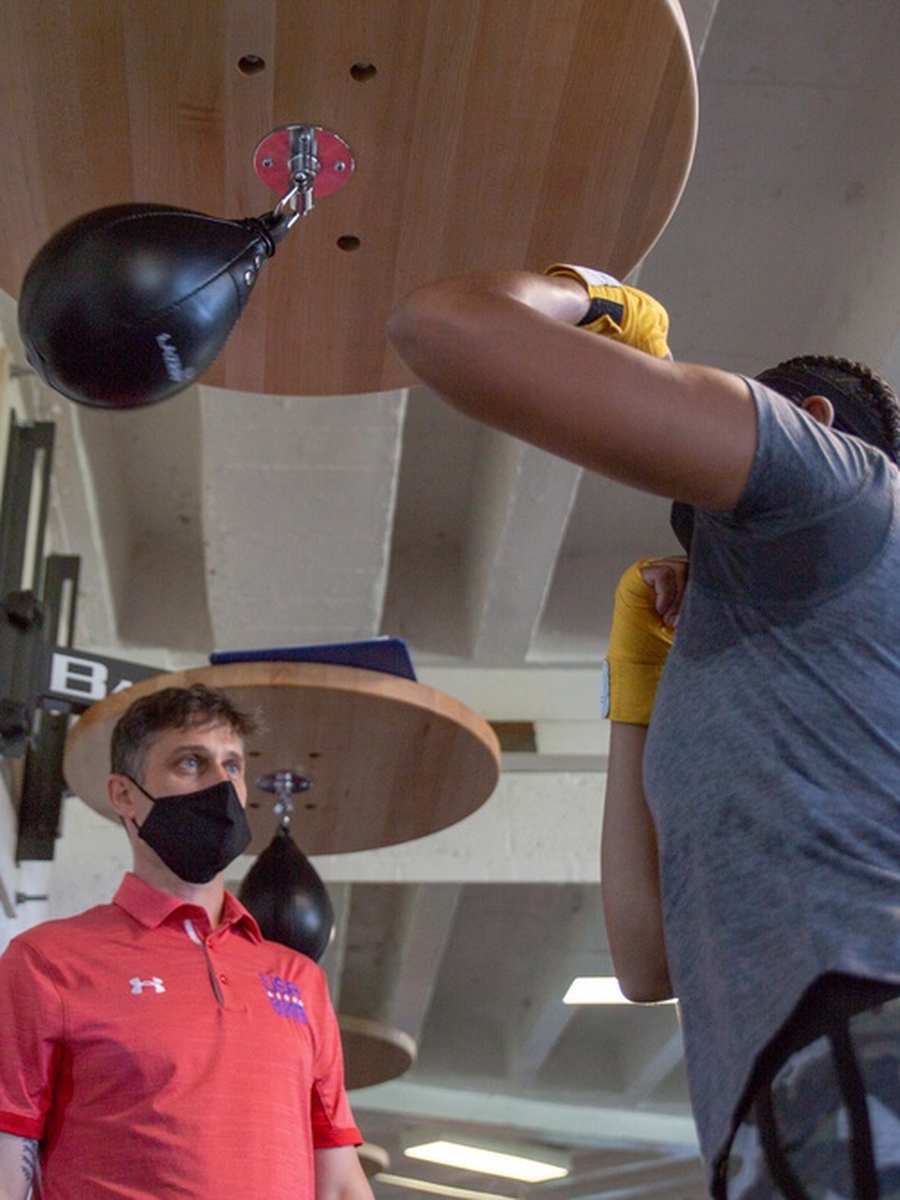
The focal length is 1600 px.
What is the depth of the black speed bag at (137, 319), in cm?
138.1
